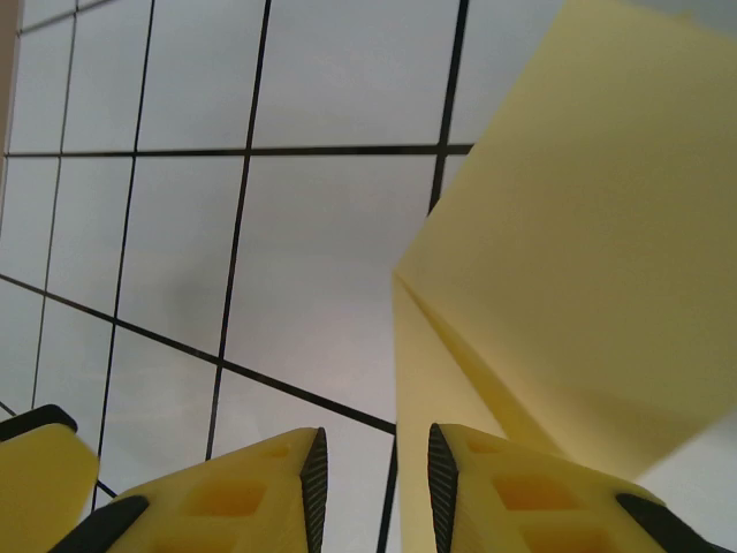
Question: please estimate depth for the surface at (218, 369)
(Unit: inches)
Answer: 8.6 inches.

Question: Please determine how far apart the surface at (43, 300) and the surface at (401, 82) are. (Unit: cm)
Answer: 31.2 centimetres.

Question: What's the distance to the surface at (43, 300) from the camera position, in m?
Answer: 0.331 metres.

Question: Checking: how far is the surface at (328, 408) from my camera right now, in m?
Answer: 0.181 metres.

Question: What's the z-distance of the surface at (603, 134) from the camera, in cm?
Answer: 12.9 centimetres.

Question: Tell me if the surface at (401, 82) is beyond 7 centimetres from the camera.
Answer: Yes.

